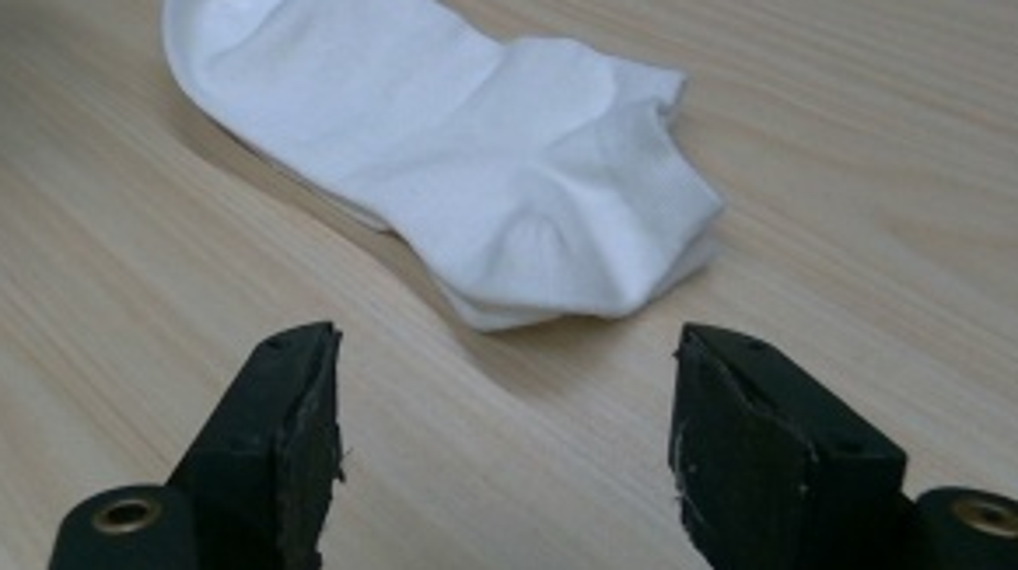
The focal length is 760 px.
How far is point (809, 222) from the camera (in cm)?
19.5
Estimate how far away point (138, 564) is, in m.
0.06
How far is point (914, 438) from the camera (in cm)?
16.0
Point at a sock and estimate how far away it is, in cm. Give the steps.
Location: (453, 131)
Endpoints: (167, 51), (709, 248)
Span in the image = √((709 − 167)² + (248 − 51)²) = 577 px
Actual span ≈ 16.6 cm
Distance = focal length × actual span ÷ span in the image = 760 × 16.6 ÷ 577 = 21.9 cm
